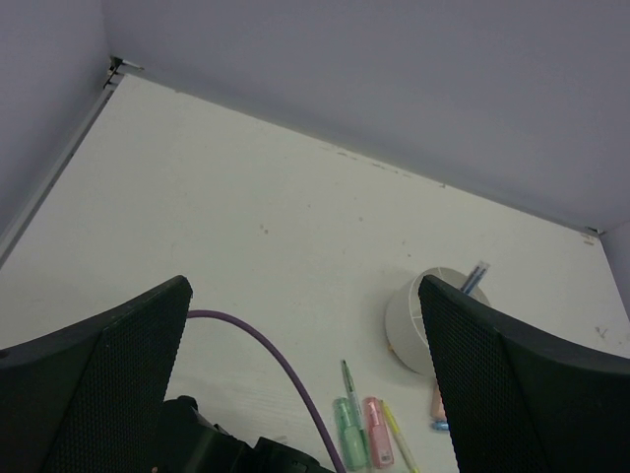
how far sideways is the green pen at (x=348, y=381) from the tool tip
48 mm to the right
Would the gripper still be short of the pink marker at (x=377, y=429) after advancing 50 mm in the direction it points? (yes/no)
yes
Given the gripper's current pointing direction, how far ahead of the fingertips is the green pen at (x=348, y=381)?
128 mm
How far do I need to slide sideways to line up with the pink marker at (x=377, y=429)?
84 mm to the right
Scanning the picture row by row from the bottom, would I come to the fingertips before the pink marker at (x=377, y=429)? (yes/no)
no
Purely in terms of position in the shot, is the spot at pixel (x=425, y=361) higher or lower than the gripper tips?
lower
